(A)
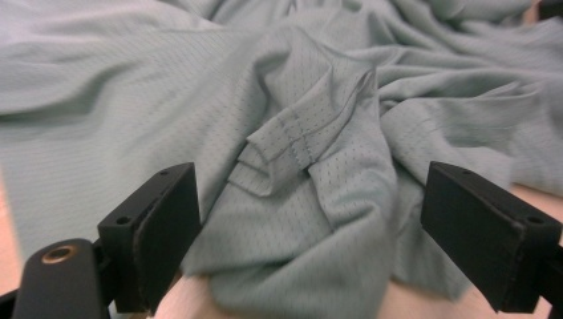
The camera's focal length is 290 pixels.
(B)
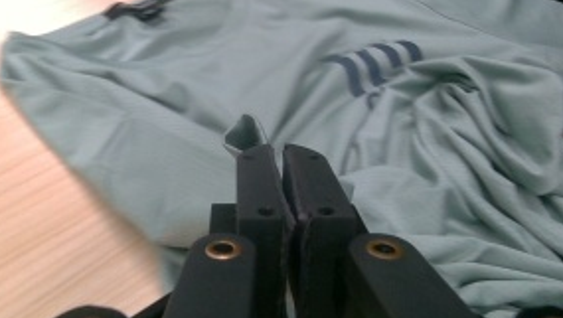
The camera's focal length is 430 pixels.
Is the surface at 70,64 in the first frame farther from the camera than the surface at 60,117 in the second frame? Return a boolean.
False
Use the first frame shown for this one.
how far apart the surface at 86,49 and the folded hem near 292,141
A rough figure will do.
Roughly 131 mm
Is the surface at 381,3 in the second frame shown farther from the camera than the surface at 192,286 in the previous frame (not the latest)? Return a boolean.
True
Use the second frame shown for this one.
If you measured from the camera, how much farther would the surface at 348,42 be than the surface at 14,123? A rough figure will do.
Roughly 86 mm
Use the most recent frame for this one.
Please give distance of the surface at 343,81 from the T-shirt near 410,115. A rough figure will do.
Roughly 47 mm
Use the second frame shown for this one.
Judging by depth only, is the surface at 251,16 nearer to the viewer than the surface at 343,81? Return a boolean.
False
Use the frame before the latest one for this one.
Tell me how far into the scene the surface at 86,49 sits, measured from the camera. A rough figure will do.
Roughly 153 mm
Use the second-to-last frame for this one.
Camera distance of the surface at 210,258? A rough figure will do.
Roughly 103 mm
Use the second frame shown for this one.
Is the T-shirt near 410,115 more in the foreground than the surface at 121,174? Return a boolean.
False
